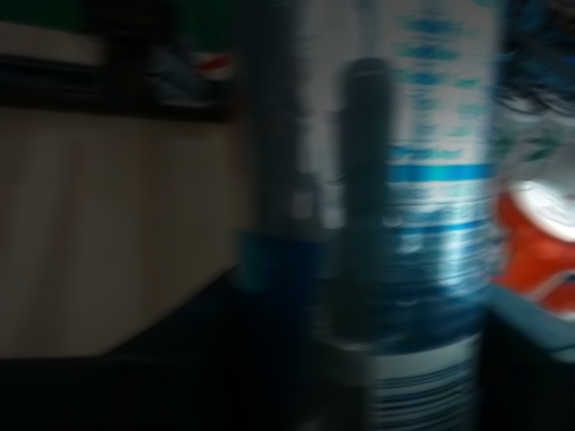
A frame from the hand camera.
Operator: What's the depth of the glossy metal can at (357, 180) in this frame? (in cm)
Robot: 6.4 cm.
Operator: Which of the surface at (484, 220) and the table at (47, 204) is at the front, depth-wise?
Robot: The surface at (484, 220).
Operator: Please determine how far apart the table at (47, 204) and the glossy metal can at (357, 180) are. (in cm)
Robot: 35.7 cm.
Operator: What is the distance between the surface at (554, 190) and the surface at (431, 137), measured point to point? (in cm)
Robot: 24.4 cm.
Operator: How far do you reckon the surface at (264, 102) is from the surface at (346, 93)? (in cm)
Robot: 1.5 cm.
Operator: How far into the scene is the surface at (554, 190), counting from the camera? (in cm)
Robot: 25.0 cm.
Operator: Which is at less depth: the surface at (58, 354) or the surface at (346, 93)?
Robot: The surface at (346, 93).
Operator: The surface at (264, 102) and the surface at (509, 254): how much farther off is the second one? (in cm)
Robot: 16.4 cm.
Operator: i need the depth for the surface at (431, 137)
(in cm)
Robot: 6.4 cm.
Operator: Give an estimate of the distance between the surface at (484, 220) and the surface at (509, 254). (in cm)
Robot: 19.1 cm.
